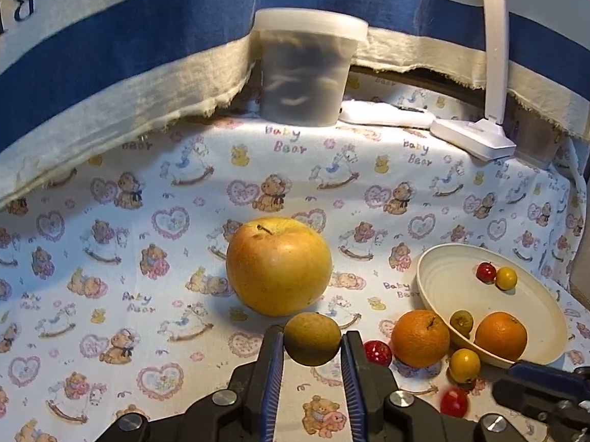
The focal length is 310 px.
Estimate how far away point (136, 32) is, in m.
0.15
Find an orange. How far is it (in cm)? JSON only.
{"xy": [421, 337], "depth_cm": 22.1}
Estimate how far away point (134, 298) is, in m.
0.26
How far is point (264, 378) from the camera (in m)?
0.09
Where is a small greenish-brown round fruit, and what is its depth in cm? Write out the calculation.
Location: (311, 335)
Endpoints: (312, 312), (312, 366)
Apparent size = 366 − 312 = 54 px
Physical size ≈ 2.3 cm
Depth = focal length × physical size ÷ apparent size = 310 × 2.3 ÷ 54 = 13.2 cm
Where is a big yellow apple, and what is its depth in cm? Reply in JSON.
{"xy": [279, 264], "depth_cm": 22.8}
